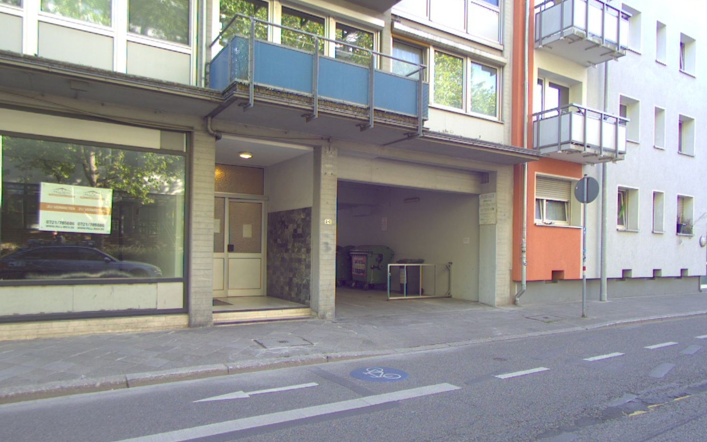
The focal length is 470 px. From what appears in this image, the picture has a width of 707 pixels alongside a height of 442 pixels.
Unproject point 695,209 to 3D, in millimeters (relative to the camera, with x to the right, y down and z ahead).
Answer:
(12589, -359, 18442)

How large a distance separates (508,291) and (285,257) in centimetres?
592

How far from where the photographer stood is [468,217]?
43.7ft

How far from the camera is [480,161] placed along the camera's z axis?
1221 cm

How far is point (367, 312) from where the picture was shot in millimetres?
9997

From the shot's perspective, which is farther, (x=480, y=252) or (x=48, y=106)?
(x=480, y=252)

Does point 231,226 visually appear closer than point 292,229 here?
No

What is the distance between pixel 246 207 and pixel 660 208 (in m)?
14.3

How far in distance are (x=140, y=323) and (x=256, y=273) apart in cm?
402

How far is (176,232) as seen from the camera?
846 cm

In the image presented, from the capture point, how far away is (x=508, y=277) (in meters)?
12.7

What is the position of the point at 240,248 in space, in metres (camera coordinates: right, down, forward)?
(-2.74, 0.64, 11.12)

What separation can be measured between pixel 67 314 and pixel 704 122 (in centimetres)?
2215

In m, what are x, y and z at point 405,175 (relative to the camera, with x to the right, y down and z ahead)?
(1.22, -1.03, 11.44)

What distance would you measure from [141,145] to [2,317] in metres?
3.23

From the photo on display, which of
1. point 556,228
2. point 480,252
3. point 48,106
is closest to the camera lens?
point 48,106

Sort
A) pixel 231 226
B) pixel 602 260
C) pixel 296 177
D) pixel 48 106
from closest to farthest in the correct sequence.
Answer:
pixel 48 106 < pixel 296 177 < pixel 231 226 < pixel 602 260

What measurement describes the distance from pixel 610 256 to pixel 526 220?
13.7ft

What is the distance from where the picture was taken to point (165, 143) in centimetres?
788

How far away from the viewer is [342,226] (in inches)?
727

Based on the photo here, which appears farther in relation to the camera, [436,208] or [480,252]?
[436,208]

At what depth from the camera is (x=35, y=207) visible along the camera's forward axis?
670 cm

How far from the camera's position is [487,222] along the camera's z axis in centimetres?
1257
